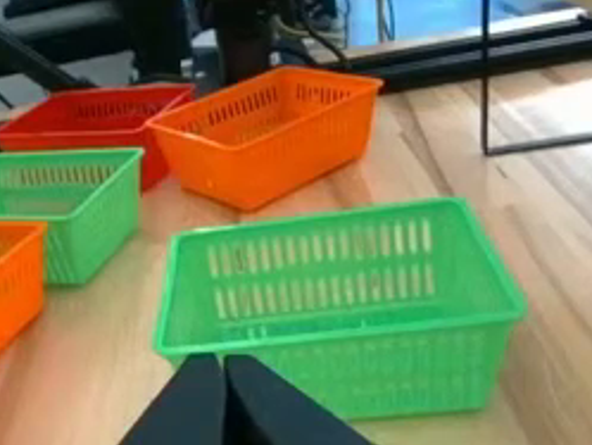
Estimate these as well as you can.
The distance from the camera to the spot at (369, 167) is 595 millimetres.
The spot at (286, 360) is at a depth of 322 millimetres.
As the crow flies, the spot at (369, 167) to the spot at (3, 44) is 368 millimetres.
